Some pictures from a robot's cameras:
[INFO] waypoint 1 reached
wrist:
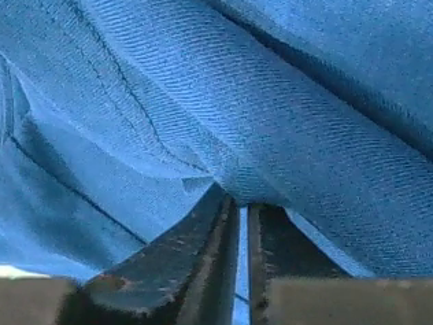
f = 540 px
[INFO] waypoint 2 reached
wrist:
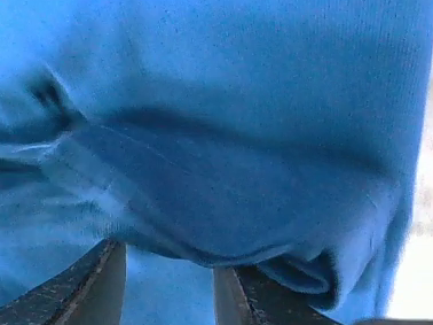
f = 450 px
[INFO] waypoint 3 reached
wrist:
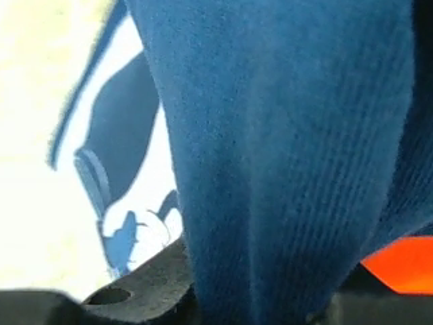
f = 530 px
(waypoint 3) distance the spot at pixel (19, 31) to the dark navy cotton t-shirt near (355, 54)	32.8 cm
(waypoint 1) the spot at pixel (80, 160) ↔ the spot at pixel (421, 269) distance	12.8 cm
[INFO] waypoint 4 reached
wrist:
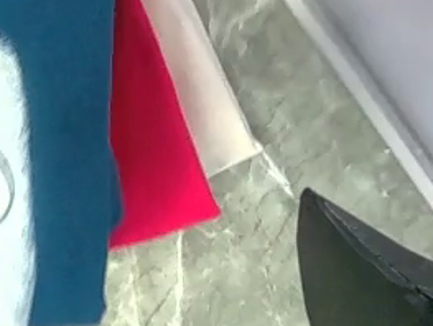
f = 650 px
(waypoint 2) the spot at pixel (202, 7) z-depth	12.0 cm
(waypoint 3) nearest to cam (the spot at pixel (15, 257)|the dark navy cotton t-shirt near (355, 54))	the dark navy cotton t-shirt near (355, 54)
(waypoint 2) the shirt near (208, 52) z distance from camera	12.7 cm
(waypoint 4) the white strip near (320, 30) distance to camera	36.4 cm
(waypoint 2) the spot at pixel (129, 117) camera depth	14.9 cm
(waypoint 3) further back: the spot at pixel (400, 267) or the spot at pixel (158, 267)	the spot at pixel (400, 267)
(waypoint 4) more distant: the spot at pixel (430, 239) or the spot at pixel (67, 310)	the spot at pixel (430, 239)
